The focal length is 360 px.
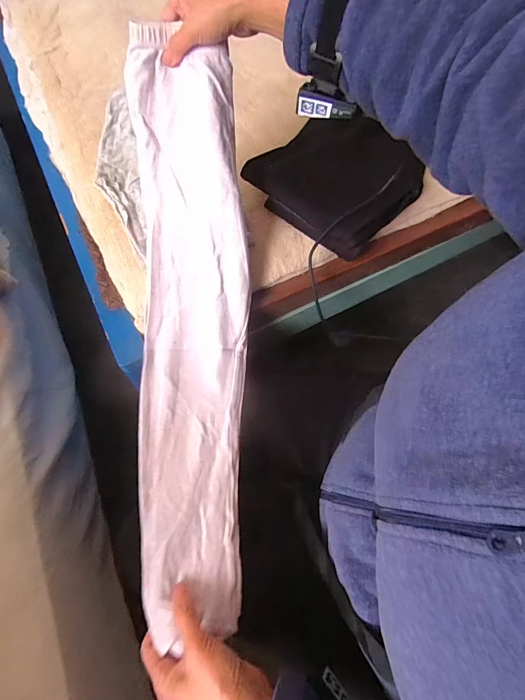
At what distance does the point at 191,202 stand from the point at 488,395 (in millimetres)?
391

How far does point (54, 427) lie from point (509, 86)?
0.67 meters

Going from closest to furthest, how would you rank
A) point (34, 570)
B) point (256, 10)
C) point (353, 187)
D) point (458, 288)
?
point (256, 10), point (34, 570), point (353, 187), point (458, 288)

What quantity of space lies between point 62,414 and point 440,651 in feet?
2.01

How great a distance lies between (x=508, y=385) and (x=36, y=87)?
3.350 feet

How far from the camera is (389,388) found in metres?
0.28

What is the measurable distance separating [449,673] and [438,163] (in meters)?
0.37

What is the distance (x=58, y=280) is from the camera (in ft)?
3.46

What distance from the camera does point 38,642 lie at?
0.39 metres

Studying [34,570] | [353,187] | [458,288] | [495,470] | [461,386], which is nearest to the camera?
[495,470]

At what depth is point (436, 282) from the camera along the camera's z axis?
3.664 feet

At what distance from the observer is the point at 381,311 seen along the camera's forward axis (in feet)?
3.82

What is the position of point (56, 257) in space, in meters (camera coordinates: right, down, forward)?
(-0.626, -0.282, 1.056)

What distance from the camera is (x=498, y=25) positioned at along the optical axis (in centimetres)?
25.6

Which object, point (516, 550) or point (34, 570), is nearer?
point (516, 550)

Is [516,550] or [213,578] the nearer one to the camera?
[516,550]

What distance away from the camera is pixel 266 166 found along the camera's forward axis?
1.724 ft

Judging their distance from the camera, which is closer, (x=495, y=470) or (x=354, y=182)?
(x=495, y=470)

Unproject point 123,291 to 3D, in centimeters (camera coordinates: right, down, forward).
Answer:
(-19.5, -8.4, 49.4)

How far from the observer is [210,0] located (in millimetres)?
338

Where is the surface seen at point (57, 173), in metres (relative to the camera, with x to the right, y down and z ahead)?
(-0.363, -0.313, 0.605)

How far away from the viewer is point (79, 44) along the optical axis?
768 mm

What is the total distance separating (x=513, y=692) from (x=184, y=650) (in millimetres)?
280
